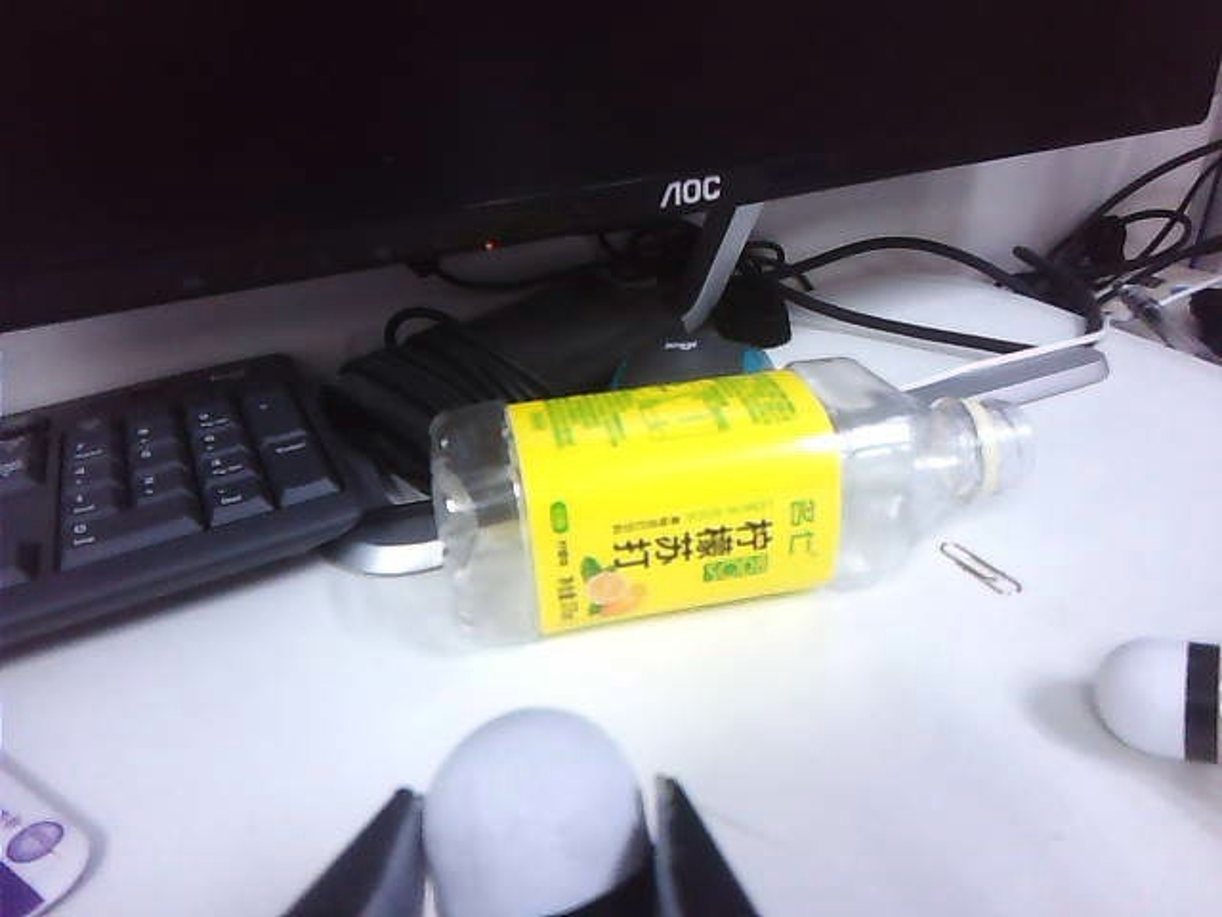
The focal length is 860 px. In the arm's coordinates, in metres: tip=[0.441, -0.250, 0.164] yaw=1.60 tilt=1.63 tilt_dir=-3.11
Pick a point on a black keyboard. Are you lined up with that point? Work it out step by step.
Black keyboard: at (146, 491)
Spot straight below the gripper: (544, 825)
Gap right in the image ≈ -0.139 m
Gap up in the image ≈ 0.161 m
Image right, in the arm's axes = (cos(yaw), sin(yaw)) = (cos(1.60), sin(1.60)) = (-0.029, 1.000)
Image up, in the arm's axes = (-sin(yaw), cos(yaw)) = (-1.000, -0.029)
Move = gap right × image right + gap up × image up = -0.139 × (-0.029, 1.000) + 0.161 × (-1.000, -0.029) = (-0.157, -0.144) m
Target = tip + move = (0.441, -0.250) + (-0.157, -0.144) = (0.284, -0.394) m
Distance to move = √((-0.157)² + (-0.144)²) = 0.213 m
Lined up (within 0.02 m)? 0.213 ≥ 0.02, so no
